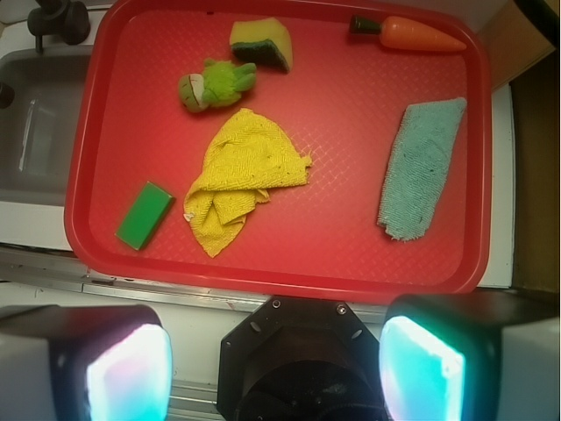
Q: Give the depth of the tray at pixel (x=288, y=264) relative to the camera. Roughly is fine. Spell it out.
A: Twenty-nine centimetres.
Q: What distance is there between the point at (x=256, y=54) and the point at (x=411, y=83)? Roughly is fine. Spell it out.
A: Sixteen centimetres.
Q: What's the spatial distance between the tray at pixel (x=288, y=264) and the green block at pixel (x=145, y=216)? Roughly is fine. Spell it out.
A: Fifteen centimetres.
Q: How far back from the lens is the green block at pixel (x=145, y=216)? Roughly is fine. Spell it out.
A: Twenty-eight centimetres.
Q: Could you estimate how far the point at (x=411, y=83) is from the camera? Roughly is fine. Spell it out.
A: Thirty centimetres.
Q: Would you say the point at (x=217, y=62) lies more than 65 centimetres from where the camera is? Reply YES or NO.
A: NO.
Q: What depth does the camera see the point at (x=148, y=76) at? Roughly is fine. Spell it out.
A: Thirty centimetres.
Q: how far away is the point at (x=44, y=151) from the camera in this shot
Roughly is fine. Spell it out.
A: Thirty centimetres.
